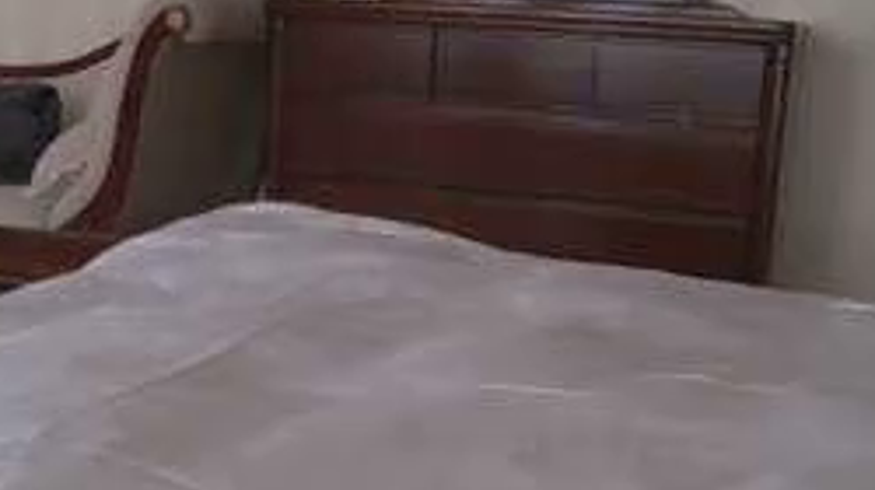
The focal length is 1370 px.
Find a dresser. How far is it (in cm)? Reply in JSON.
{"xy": [544, 127], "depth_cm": 295.4}
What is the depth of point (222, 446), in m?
0.819
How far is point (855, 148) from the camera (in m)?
3.225
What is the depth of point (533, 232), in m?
3.010
